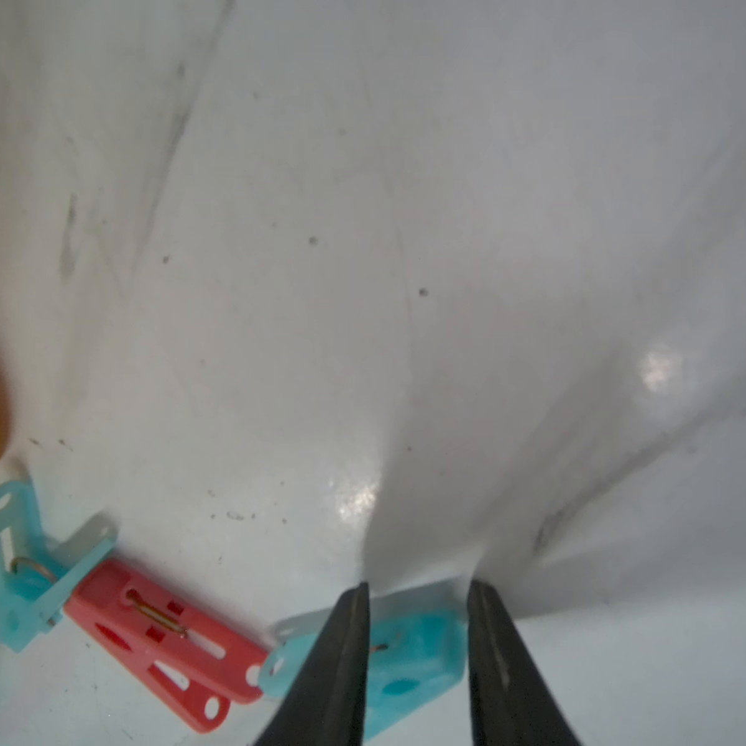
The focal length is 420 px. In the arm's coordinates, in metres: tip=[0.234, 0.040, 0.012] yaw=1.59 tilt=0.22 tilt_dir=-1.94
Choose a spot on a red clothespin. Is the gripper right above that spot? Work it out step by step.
Red clothespin: pixel (132, 615)
Spot straight below the gripper: (423, 611)
Offset right in the picture ~ -0.077 m
Offset up in the picture ~ -0.014 m
Picture right, in the arm's axes = (cos(yaw), sin(yaw)) = (cos(1.59), sin(1.59)) = (-0.019, 1.000)
Picture up, in the arm's axes = (-sin(yaw), cos(yaw)) = (-1.000, -0.019)
Move = offset right * picture right + offset up * picture up = -0.077 * (-0.019, 1.000) + (-0.014) * (-1.000, -0.019) = (0.015, -0.077) m
Goal = tip + move = (0.234, 0.040) + (0.015, -0.077) = (0.249, -0.037) m
Length of the move = sqrt(0.015**2 + (-0.077)**2) = 0.078 m
Lined up (within 0.02 m)? 0.078 >= 0.02, so no
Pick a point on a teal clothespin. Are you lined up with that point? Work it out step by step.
Teal clothespin: pixel (29, 586)
Spot straight below the gripper: (423, 611)
Offset right in the picture ~ -0.110 m
Offset up in the picture ~ -0.012 m (measured parallel to the ground, though from here the point appears above the landing spot)
Picture right, in the arm's axes = (cos(yaw), sin(yaw)) = (cos(1.59), sin(1.59)) = (-0.019, 1.000)
Picture up, in the arm's axes = (-sin(yaw), cos(yaw)) = (-1.000, -0.019)
Move = offset right * picture right + offset up * picture up = -0.110 * (-0.019, 1.000) + (-0.012) * (-1.000, -0.019) = (0.014, -0.110) m
Goal = tip + move = (0.234, 0.040) + (0.014, -0.110) = (0.248, -0.070) m
Length of the move = sqrt(0.014**2 + (-0.110)**2) = 0.111 m
Lined up (within 0.02 m)? 0.111 >= 0.02, so no
